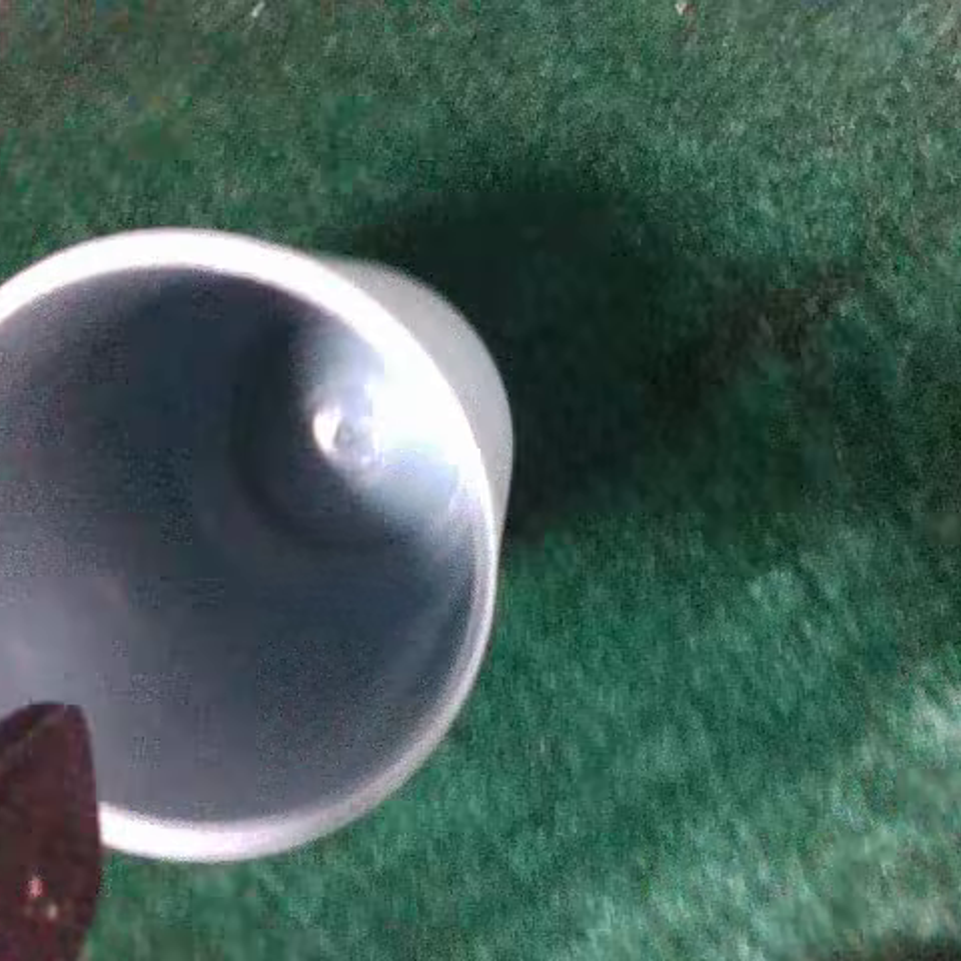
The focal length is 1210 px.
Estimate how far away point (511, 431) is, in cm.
24.5
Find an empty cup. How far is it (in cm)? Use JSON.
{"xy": [193, 543], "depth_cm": 22.2}
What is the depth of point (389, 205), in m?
0.247
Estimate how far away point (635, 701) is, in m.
0.259
